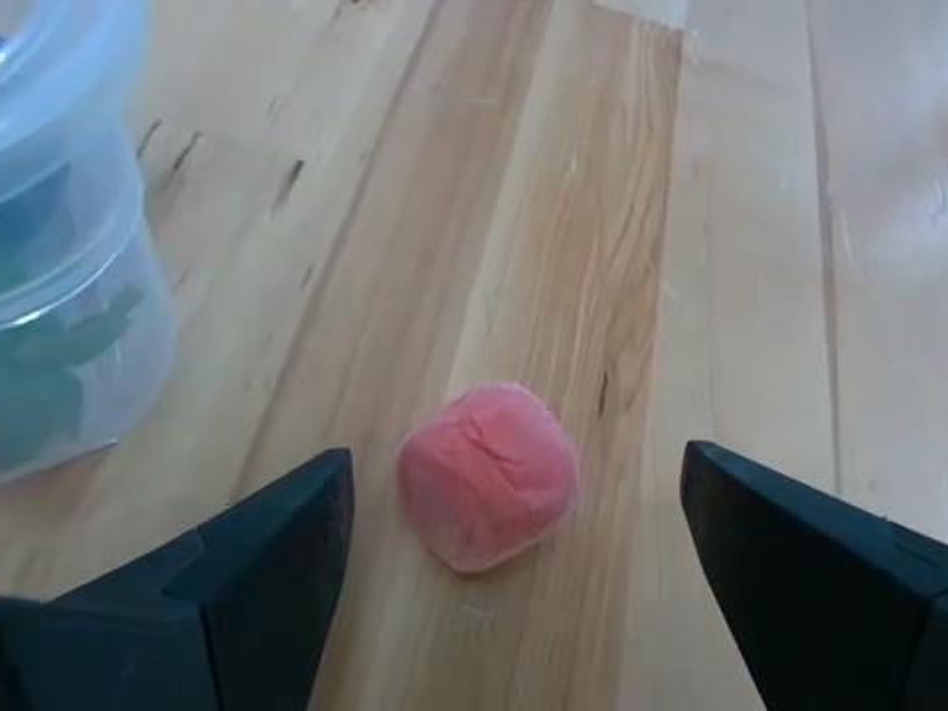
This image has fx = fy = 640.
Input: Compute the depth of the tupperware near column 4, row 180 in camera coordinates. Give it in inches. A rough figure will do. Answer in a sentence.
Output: The tupperware near column 4, row 180 sits 2 inches from the camera.
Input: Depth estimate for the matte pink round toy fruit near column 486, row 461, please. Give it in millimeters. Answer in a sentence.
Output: From the lens, the matte pink round toy fruit near column 486, row 461 is about 107 millimeters away.
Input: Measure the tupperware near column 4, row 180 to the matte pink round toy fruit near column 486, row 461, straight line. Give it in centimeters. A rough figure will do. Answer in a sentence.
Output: The straight-line distance between the tupperware near column 4, row 180 and the matte pink round toy fruit near column 486, row 461 is 8 centimeters.
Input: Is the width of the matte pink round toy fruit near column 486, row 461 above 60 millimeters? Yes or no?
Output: no
